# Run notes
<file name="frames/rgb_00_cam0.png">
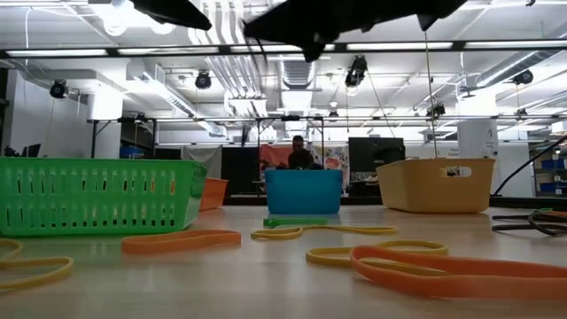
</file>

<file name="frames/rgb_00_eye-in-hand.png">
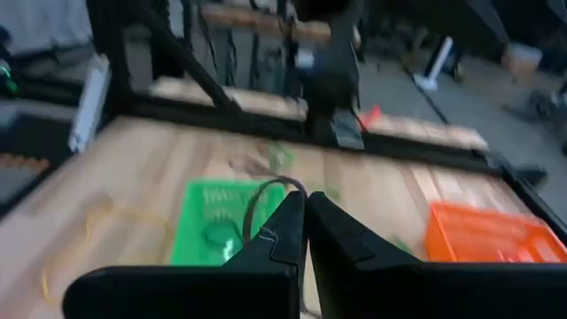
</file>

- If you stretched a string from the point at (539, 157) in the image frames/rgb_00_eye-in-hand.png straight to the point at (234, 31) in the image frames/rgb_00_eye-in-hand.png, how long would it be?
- 274 cm.
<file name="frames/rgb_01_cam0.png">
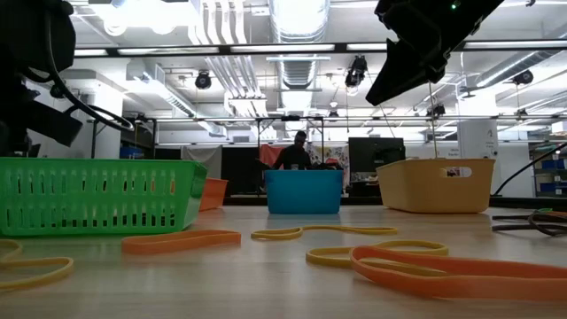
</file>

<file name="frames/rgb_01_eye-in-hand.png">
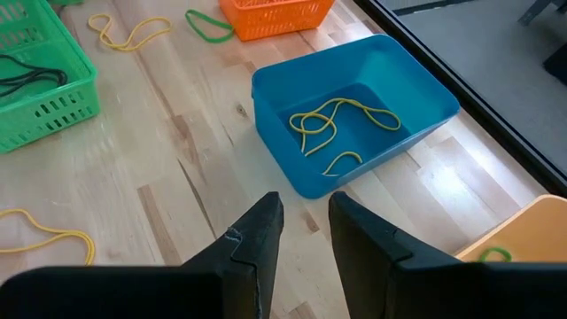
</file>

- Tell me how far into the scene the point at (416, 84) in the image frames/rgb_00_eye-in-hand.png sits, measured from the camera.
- 354 cm.
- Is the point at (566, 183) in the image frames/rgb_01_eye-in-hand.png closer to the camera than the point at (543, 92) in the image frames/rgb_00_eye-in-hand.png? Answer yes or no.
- Yes.
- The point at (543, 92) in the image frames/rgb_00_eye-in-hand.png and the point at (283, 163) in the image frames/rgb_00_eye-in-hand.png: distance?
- 460 cm.
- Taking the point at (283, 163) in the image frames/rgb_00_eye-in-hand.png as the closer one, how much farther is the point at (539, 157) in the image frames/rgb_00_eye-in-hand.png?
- 198 cm.
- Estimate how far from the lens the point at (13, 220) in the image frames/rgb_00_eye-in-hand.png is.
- 32 cm.
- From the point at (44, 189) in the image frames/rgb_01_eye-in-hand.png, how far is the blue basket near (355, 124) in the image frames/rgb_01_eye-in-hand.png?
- 31 cm.
